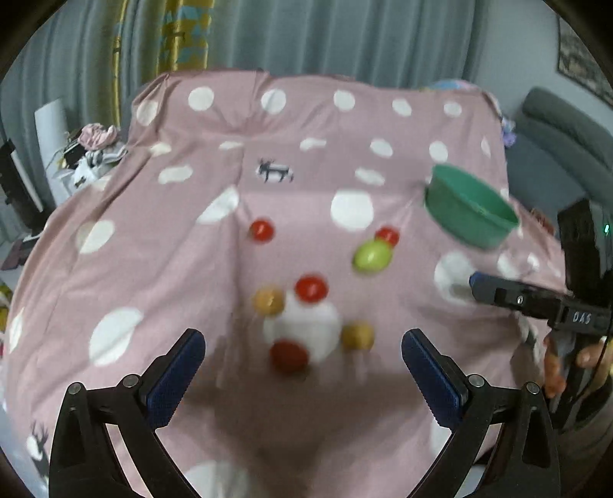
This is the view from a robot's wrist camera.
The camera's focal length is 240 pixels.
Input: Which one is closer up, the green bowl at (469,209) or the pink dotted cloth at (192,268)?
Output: The pink dotted cloth
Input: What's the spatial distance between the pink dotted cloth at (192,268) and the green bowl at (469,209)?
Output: 37.8 centimetres
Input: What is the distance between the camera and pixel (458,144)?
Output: 56.0 centimetres
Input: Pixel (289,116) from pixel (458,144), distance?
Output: 52.5 centimetres
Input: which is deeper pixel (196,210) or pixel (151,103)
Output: Pixel (151,103)
